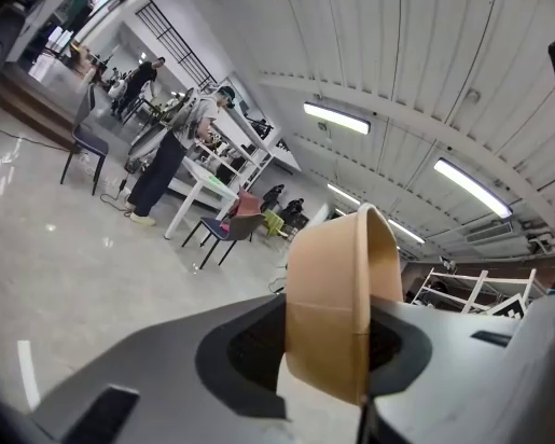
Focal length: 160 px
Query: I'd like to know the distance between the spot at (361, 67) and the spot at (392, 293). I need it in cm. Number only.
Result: 232
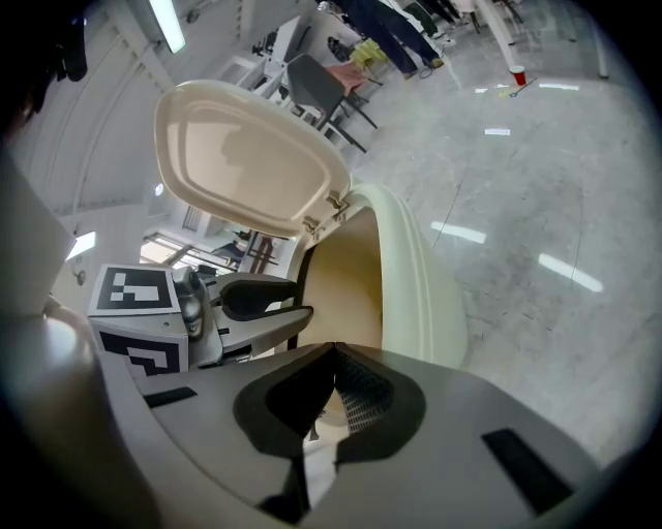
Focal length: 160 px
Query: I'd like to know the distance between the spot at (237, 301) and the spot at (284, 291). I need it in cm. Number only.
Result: 6
